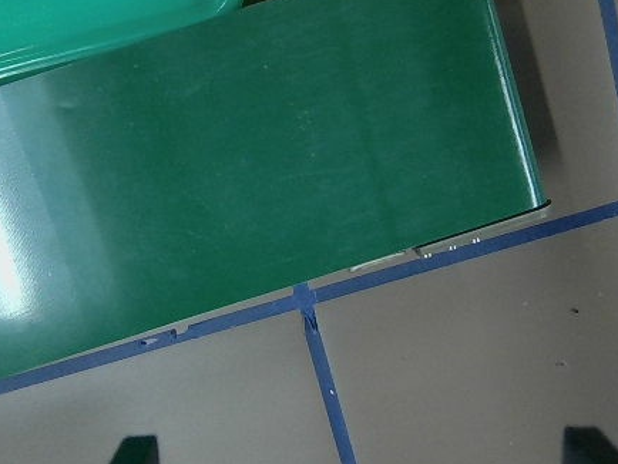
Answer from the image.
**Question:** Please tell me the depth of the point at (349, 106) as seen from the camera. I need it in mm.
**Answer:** ~350 millimetres

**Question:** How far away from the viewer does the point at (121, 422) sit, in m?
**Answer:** ~0.453 metres

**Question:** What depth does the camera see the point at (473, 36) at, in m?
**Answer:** ~0.347 metres

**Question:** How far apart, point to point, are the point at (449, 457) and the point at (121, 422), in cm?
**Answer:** ~22.8 centimetres

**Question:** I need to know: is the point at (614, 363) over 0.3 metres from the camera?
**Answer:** Yes

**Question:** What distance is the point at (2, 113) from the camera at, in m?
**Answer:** ~0.345 metres

